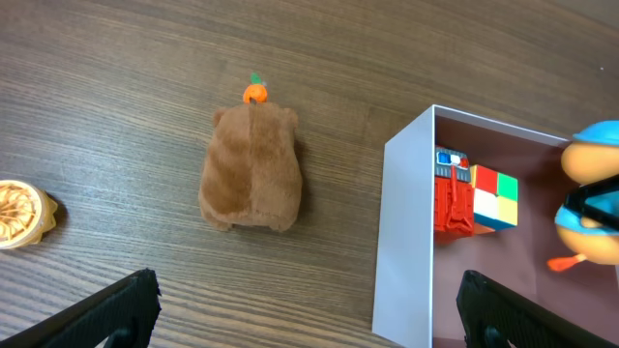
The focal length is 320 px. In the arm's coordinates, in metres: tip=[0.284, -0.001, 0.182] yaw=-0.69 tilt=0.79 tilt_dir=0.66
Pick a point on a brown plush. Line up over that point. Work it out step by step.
Brown plush: pixel (250, 185)
Spot straight below the gripper: (260, 278)
Gap right in the picture ≈ -0.017 m
Gap up in the picture ≈ 0.063 m
Picture right, in the arm's axes = (cos(yaw), sin(yaw)) = (cos(-0.69), sin(-0.69)) = (0.771, -0.637)
Picture up, in the arm's axes = (-sin(yaw), cos(yaw)) = (0.637, 0.771)
Move = gap right × picture right + gap up × picture up = -0.017 × (0.771, -0.637) + 0.063 × (0.637, 0.771) = (0.027, 0.059) m
Target = tip + move = (0.284, -0.001) + (0.027, 0.059) = (0.311, 0.058) m
Length of the move = √(0.027² + 0.059²) = 0.065 m
Lined up to begin with (within 0.02 m)? 0.065 ≥ 0.02, so no
